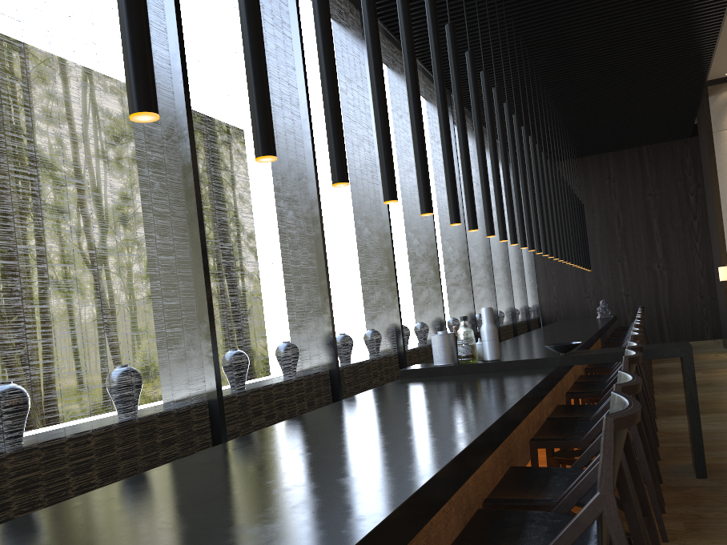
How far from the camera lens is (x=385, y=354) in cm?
618

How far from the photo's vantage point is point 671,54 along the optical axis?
8817 mm

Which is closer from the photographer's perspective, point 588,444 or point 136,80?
point 136,80

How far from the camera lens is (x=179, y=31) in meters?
3.75

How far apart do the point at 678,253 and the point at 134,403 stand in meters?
12.9

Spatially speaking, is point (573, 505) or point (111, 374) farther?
point (111, 374)

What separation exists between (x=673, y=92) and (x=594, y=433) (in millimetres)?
8829

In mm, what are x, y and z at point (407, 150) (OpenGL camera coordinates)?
(466, 1270, -7500)

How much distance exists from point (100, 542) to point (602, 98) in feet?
33.6

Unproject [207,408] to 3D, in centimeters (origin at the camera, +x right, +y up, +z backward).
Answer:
(-80, -70, -361)

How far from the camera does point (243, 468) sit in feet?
7.01

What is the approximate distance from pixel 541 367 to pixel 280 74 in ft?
9.10

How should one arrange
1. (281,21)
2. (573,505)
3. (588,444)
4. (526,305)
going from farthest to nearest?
1. (526,305)
2. (281,21)
3. (588,444)
4. (573,505)

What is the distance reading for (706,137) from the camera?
10955 mm

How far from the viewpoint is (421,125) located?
341cm

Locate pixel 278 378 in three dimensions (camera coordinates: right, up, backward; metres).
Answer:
(-0.52, -0.65, -4.32)

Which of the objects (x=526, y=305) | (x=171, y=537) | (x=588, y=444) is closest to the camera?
(x=171, y=537)

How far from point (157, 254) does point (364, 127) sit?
131 inches

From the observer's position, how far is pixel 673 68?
9371mm

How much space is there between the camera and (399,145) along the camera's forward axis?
7261 mm

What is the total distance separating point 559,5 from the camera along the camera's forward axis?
7008 millimetres

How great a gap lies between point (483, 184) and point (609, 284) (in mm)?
10392

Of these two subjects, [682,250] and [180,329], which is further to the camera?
[682,250]
